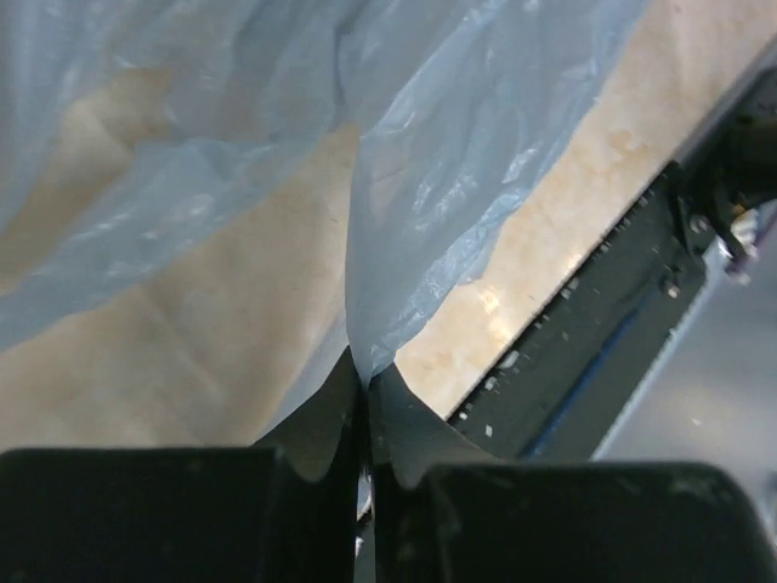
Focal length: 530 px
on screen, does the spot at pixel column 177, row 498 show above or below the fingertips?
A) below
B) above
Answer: A)
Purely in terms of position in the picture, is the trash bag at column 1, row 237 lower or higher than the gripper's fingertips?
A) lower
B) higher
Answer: B)
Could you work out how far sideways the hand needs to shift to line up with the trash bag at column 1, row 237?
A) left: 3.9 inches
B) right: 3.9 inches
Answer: A)
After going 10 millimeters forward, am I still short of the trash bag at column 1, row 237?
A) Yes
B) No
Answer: A)
